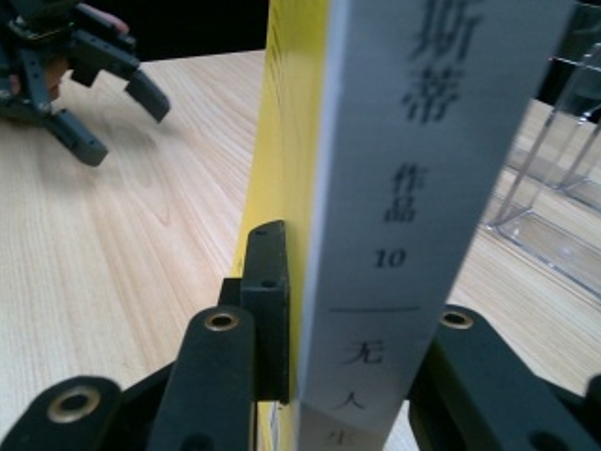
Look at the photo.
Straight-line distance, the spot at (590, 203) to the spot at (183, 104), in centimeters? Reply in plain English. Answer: Measured point to point, the spot at (590, 203) and the spot at (183, 104) are 37.2 cm apart.
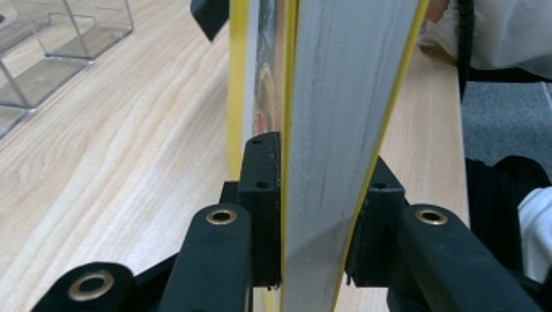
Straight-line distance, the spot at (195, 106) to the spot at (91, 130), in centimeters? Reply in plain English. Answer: Measured point to point, the spot at (195, 106) and the spot at (91, 130) are 7.9 cm apart.
